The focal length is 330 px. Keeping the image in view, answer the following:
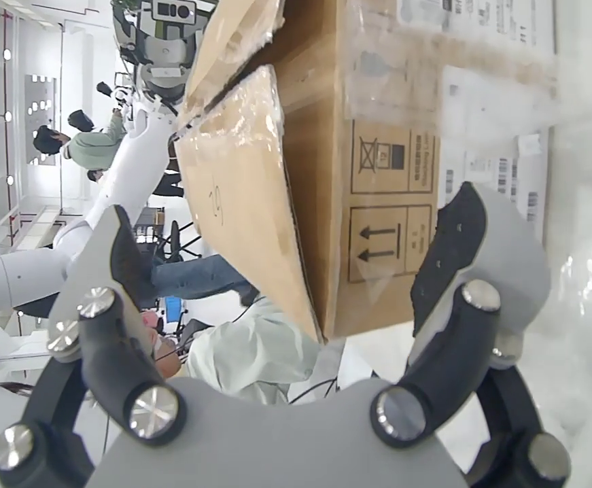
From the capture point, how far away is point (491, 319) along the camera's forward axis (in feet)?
0.235

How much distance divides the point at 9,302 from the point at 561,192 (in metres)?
0.734

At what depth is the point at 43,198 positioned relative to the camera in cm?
607.3

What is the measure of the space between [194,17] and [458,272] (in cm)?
51.9

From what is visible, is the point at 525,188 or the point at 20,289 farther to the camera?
the point at 20,289

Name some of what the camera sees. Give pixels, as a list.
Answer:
- box (400, 47)

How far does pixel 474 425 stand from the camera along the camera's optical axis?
0.875ft

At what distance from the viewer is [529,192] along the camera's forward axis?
7.36 inches

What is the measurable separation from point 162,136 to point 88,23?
6.990 metres

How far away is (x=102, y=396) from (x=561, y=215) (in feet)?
0.779

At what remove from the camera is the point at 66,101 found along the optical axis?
5462 mm

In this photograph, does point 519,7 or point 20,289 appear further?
point 20,289

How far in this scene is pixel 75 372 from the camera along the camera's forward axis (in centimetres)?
7.7

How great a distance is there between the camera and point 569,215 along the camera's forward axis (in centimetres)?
18.4

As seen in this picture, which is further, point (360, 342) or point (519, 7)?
point (360, 342)

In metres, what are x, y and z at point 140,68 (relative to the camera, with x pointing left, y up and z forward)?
(0.213, 0.234, 0.397)

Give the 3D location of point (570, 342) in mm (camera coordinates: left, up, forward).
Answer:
(-164, -61, 194)

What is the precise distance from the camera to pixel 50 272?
576 mm
